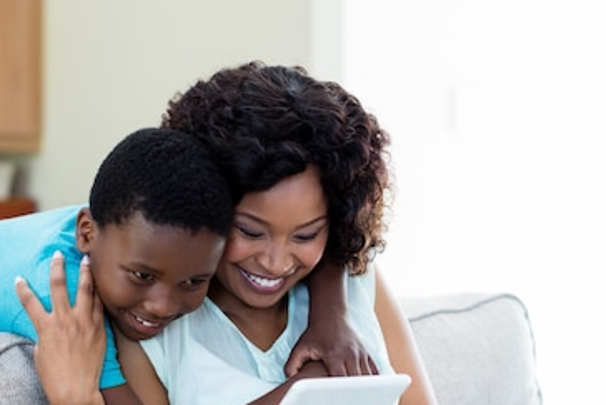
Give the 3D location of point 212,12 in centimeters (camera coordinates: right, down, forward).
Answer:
(-25, -53, 336)

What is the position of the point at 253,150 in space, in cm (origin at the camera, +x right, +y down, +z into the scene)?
(-5, -6, 133)

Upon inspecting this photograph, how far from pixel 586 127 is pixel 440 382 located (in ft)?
5.56

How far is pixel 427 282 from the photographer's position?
316 cm

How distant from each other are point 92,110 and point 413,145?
49.3 inches

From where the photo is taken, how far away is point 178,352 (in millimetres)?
1409

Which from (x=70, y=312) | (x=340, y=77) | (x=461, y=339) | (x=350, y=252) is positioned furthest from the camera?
(x=340, y=77)

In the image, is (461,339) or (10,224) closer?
(10,224)

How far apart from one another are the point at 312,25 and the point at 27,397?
1838 millimetres

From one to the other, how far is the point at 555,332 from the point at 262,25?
119 centimetres

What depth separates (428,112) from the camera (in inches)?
124

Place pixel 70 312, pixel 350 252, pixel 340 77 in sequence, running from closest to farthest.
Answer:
pixel 70 312 → pixel 350 252 → pixel 340 77

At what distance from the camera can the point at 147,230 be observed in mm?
1223

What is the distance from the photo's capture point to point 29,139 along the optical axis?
4.28 metres

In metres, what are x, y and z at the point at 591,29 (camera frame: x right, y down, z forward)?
(0.81, -0.49, 3.43)

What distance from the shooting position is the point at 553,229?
3.37 metres

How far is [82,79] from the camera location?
13.1 ft

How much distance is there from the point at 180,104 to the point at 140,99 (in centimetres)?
224

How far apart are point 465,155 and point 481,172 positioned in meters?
0.07

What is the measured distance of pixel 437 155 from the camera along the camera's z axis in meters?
3.18

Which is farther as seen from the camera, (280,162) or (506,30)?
(506,30)

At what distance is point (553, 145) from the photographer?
3.36m

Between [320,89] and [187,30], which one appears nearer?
[320,89]
